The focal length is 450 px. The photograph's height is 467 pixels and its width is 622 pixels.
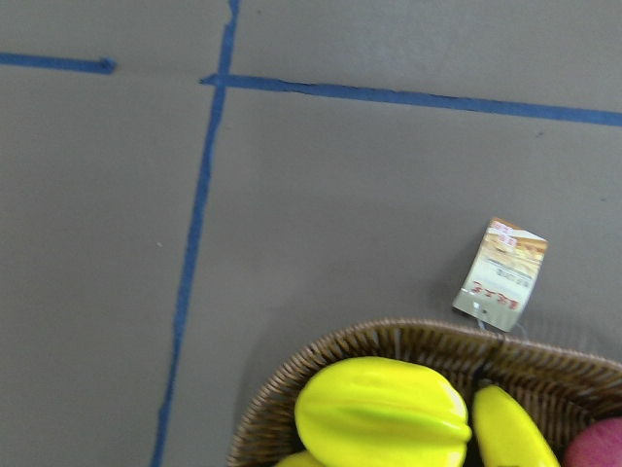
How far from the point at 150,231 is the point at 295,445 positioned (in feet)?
0.62

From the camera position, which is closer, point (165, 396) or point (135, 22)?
point (165, 396)

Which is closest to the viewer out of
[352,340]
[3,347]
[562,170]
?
[352,340]

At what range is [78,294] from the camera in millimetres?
348

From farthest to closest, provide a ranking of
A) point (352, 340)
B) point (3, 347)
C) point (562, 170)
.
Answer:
point (3, 347) → point (562, 170) → point (352, 340)

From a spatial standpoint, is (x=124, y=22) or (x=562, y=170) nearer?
(x=562, y=170)

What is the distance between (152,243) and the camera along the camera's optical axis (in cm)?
34.6

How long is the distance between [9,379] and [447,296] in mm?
340

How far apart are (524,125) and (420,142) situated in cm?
7.7

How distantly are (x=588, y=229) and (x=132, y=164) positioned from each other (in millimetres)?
344

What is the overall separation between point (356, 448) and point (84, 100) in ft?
1.07

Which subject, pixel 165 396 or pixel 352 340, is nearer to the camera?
pixel 352 340

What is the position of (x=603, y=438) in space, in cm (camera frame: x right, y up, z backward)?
(16.9, -12.0, -25.9)

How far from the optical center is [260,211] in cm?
34.1

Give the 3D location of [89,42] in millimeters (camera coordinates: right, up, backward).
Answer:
(-180, 154, -363)

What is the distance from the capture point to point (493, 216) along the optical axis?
32.7 cm

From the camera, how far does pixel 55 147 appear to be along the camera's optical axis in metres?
0.36

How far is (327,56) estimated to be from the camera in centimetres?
34.7

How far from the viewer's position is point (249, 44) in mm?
353

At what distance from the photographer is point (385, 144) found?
33.8 centimetres

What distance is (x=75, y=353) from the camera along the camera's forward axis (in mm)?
344

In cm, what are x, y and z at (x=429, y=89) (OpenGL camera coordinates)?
(8.8, 10.7, -33.9)

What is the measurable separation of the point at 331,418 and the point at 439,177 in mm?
185
